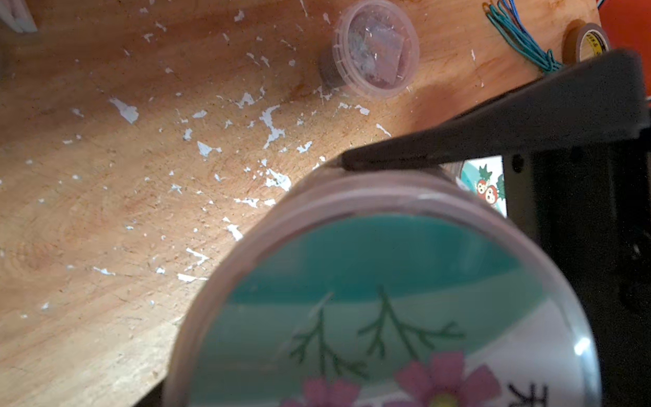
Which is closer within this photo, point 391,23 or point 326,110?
point 391,23

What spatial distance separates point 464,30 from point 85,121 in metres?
0.35

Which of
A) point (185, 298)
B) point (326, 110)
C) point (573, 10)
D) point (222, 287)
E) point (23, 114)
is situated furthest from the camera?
point (573, 10)

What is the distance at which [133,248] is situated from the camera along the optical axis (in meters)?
0.26

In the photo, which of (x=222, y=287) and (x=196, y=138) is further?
(x=196, y=138)

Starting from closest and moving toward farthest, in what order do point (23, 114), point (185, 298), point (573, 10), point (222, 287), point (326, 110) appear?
point (222, 287) → point (23, 114) → point (185, 298) → point (326, 110) → point (573, 10)

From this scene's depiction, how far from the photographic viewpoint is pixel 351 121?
0.32m

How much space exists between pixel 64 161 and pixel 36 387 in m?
0.13

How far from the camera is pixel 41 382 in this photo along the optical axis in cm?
25.3

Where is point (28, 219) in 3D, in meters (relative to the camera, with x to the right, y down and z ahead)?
(-0.173, 0.007, 0.242)

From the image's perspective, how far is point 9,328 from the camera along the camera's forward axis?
0.24m

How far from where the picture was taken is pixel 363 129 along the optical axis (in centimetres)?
32.1

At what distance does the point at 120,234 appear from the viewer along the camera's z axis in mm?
260

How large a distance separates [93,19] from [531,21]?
0.46m

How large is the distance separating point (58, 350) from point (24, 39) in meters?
0.18

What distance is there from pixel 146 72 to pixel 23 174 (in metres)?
0.09

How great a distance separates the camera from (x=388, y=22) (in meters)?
0.25

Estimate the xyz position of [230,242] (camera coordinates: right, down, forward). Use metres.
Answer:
(-0.068, 0.026, 0.286)

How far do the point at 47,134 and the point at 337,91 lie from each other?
0.633 ft

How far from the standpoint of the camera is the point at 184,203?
27.2 cm

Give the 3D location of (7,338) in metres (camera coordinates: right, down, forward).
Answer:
(-0.180, 0.070, 0.245)

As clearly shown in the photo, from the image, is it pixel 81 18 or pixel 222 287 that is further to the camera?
pixel 81 18

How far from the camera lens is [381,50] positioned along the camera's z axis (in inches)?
9.92
